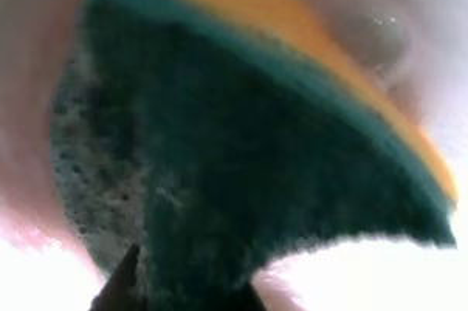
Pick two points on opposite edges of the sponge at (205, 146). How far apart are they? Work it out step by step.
Physical size ≈ 5.6 cm
Opposite edges: (70, 218), (355, 68)
Size in pixels = √((355 − 70)² + (218 − 68)²) = 322 px
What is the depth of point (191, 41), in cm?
7.7
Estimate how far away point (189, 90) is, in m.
0.08
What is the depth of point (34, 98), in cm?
8.7
